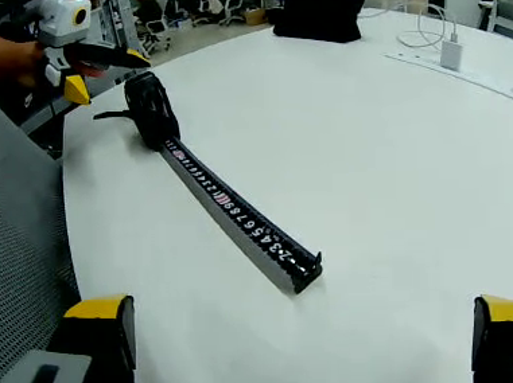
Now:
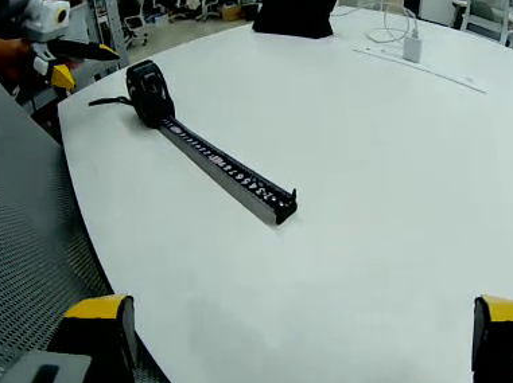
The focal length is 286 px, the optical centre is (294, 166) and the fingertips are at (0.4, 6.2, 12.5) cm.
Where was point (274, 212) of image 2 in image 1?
[287, 270]
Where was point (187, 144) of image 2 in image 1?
[189, 173]
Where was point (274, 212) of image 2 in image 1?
[287, 270]
